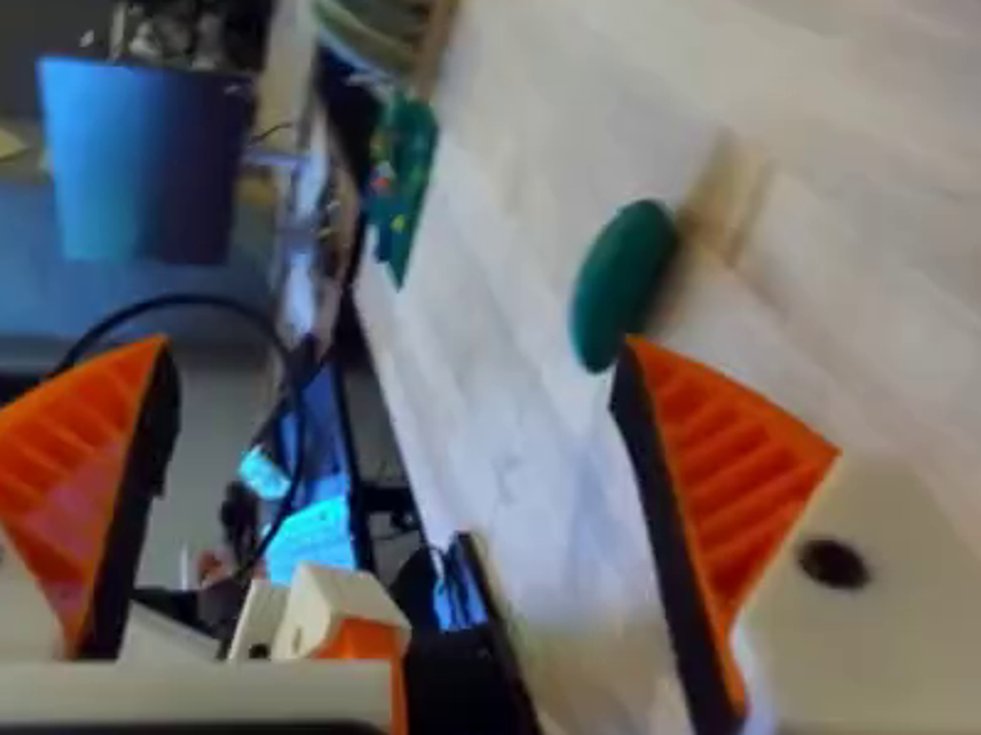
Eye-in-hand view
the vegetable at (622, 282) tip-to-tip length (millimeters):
84
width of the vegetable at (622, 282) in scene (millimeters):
39
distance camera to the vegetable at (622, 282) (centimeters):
40.9
